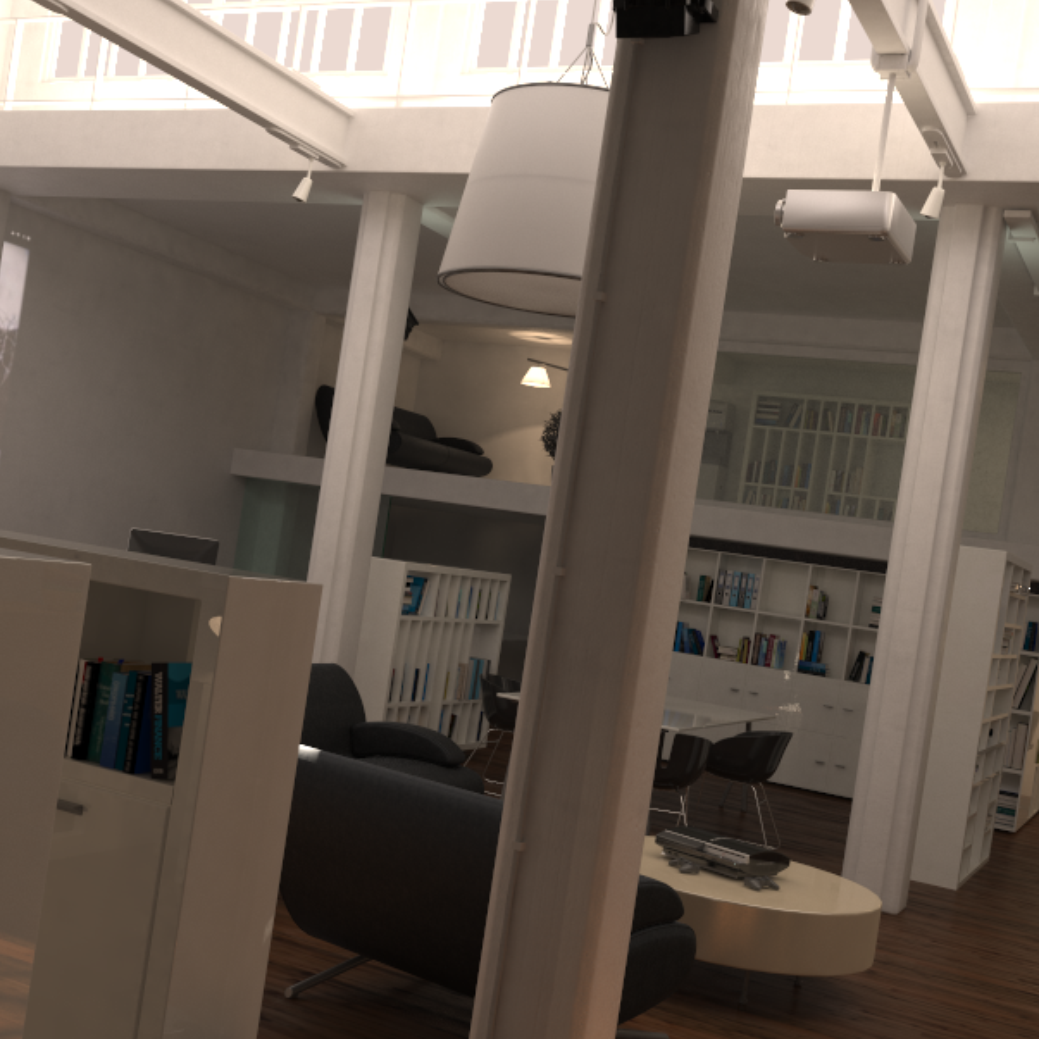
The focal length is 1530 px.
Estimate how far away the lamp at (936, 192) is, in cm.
973.1
